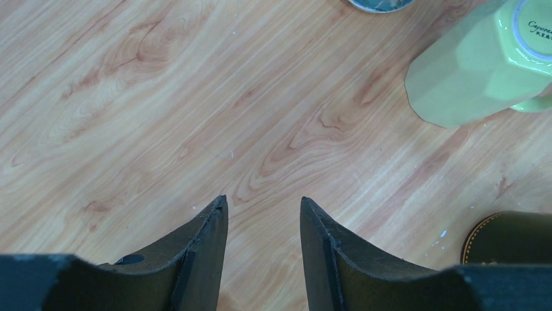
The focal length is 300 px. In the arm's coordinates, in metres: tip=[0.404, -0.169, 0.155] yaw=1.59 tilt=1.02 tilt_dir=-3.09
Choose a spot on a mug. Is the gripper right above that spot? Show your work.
Mug: at (471, 69)
Spot straight below the gripper: (271, 204)
Offset right in the picture ≈ 0.146 m
Offset up in the picture ≈ 0.098 m
Picture right, in the arm's axes = (cos(yaw), sin(yaw)) = (cos(1.59), sin(1.59)) = (-0.019, 1.000)
Picture up, in the arm's axes = (-sin(yaw), cos(yaw)) = (-1.000, -0.019)
Move = offset right · picture right + offset up · picture up = 0.146 · (-0.019, 1.000) + 0.098 · (-1.000, -0.019) = (-0.101, 0.144) m
New position = tip + move = (0.404, -0.169) + (-0.101, 0.144) = (0.303, -0.025) m
Distance to move = √((-0.101)² + 0.144²) = 0.176 m
Lined up (within 0.02 m)? 0.176 ≥ 0.02, so no
